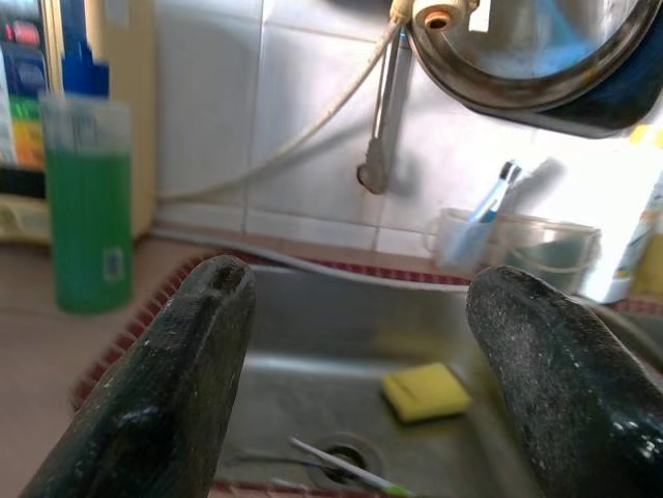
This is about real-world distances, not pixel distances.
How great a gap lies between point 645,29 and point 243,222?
0.533m

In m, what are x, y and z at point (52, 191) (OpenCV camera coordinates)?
(-0.209, -0.042, 0.306)

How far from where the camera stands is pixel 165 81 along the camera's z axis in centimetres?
51.9

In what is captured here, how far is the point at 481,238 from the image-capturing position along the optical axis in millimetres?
544

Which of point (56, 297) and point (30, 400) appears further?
point (56, 297)

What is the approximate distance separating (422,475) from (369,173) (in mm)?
345

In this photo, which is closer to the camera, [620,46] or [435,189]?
[620,46]

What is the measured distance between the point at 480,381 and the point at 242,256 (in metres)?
0.343

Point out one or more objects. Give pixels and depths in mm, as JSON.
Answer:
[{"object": "sponge", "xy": [425, 391], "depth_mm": 521}]

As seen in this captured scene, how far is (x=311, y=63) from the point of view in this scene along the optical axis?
0.524m

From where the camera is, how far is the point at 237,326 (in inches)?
3.41

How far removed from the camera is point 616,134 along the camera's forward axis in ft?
1.803

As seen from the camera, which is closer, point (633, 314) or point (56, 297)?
point (56, 297)

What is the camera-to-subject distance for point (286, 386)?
535 millimetres

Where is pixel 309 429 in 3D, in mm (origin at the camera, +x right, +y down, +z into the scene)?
(-29, 211, 483)

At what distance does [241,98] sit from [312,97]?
3.56 inches

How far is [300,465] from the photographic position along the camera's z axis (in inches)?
17.12

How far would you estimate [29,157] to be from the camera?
0.371 m
